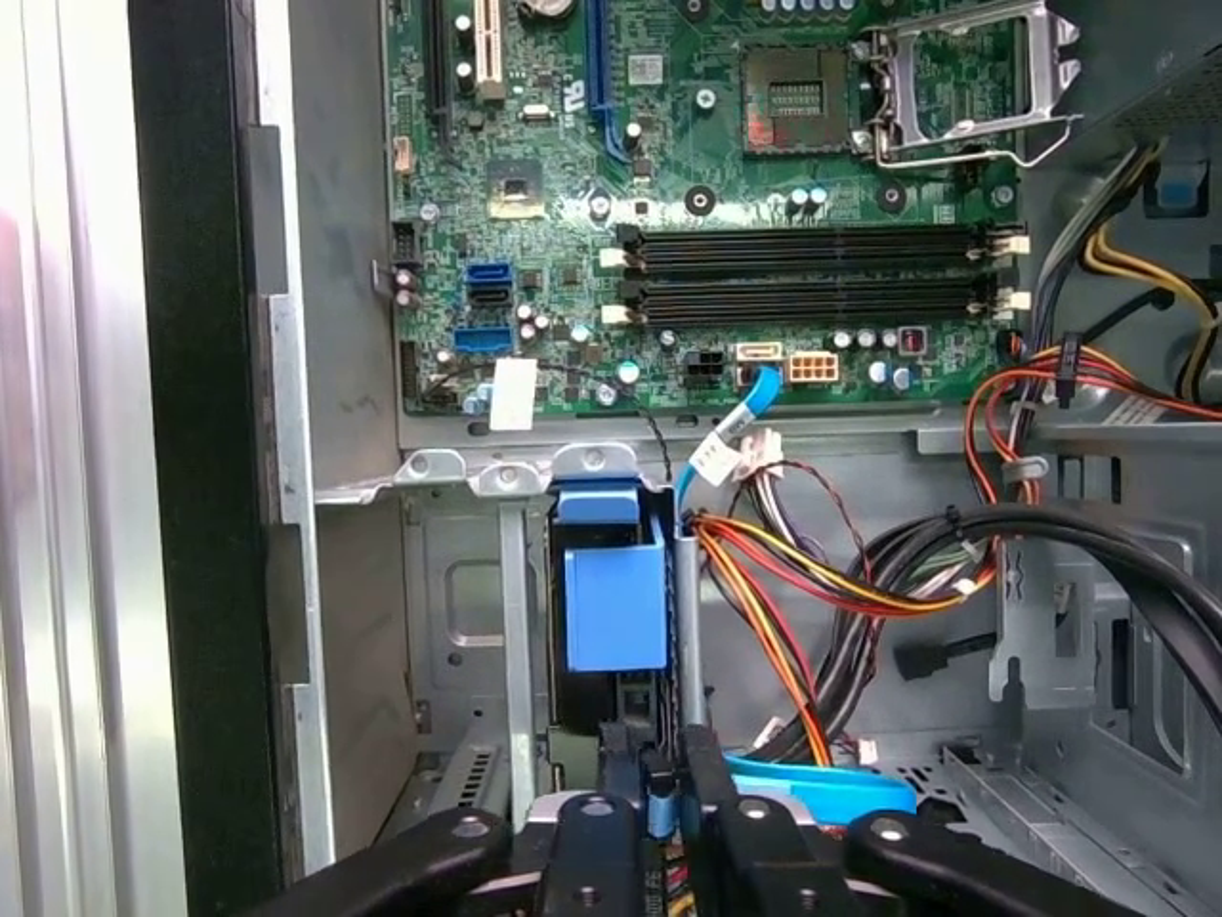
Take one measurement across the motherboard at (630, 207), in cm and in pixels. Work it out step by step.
True span ~ 24.4 cm
Edges: (392, 207), (1016, 207)
Span in the image = 1016 - 392 = 624 px
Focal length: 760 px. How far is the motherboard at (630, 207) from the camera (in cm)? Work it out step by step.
Depth = focal length * true span / span in the image = 760 * 24.4 / 624 = 29.7 cm
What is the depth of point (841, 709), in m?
0.249
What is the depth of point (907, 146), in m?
0.286
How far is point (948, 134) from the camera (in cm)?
28.1
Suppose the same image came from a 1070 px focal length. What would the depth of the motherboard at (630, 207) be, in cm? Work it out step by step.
Depth = focal length * true span / span in the image = 1070 * 24.4 / 624 = 41.8 cm
